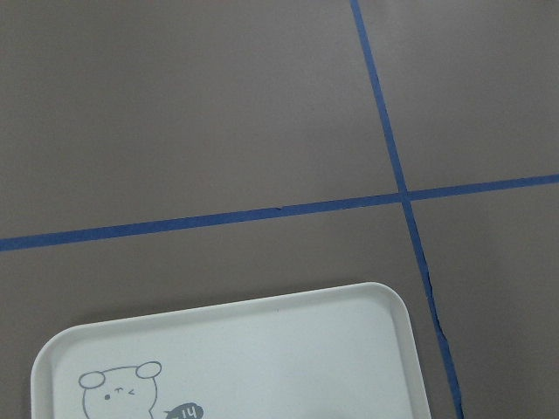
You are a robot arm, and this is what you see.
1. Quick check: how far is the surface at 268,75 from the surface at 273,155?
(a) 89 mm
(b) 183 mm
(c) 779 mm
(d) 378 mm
a
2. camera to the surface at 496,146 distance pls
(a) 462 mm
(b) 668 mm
a
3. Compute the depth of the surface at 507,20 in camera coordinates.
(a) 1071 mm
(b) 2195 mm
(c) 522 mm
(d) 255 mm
c
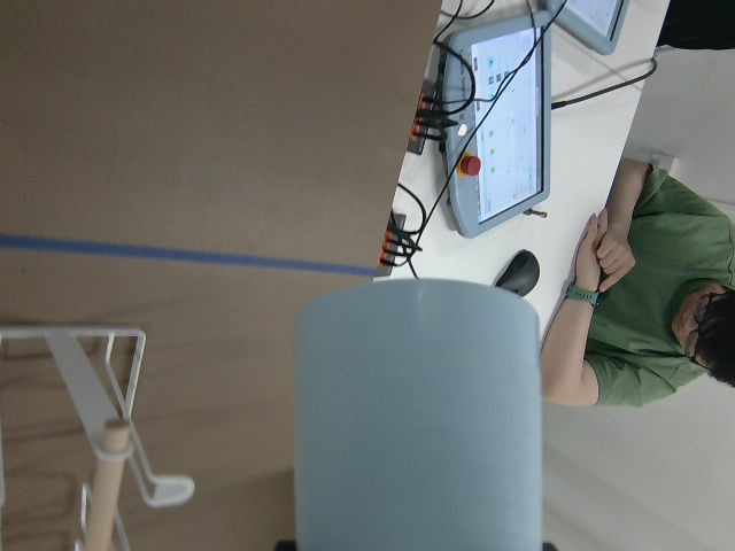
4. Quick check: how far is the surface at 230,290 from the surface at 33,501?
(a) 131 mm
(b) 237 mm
b
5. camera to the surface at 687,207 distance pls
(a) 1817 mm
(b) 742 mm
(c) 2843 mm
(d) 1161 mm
d
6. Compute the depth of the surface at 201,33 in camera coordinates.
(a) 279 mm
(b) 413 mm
b
